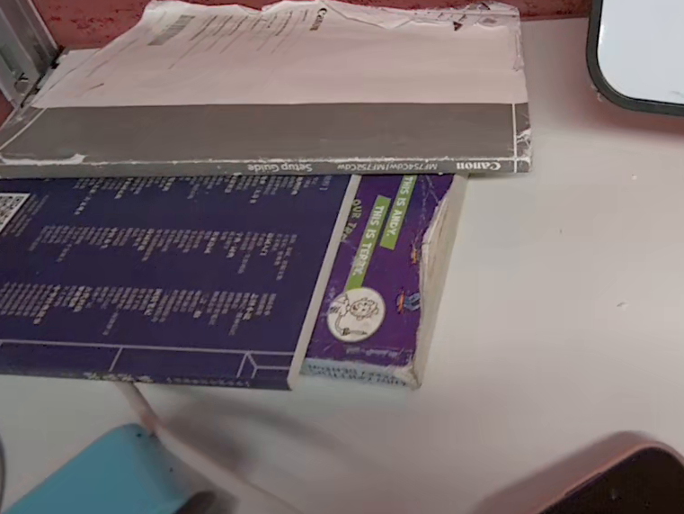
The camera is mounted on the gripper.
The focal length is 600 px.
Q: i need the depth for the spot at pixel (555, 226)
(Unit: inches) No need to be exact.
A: about 11 in
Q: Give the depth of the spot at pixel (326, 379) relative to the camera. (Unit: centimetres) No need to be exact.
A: about 27 cm
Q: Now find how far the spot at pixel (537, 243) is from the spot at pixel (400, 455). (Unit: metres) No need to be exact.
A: about 0.11 m
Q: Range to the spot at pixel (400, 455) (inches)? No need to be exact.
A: about 9 in
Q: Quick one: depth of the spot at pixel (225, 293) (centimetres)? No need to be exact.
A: about 28 cm
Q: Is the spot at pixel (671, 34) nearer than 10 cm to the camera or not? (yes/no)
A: no
